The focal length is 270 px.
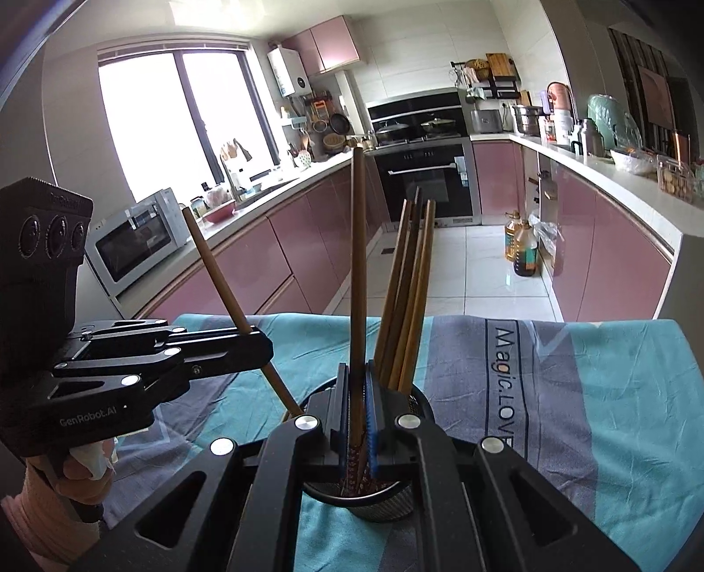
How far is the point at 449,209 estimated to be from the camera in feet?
6.90

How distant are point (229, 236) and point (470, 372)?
0.95 m

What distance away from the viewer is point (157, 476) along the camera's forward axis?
0.22 meters

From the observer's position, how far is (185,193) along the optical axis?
1330 millimetres

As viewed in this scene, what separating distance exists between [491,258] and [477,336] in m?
1.66

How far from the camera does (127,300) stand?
23.95 inches

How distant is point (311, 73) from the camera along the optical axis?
1859mm

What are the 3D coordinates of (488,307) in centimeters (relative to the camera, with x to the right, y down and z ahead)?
(71.7, 1.2, 132.9)

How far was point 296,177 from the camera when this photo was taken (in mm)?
1685

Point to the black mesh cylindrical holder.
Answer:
[379,502]

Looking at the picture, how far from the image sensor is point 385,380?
0.15m

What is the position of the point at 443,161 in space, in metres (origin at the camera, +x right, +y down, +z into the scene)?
(0.705, -1.140, 1.849)

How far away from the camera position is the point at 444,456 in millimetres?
63

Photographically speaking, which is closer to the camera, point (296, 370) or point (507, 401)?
point (507, 401)

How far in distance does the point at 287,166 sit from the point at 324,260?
3.733ft

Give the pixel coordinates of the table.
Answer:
(594, 396)

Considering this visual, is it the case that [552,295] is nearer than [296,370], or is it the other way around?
[296,370]

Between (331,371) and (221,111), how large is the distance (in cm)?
216.1

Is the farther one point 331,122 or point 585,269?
point 331,122
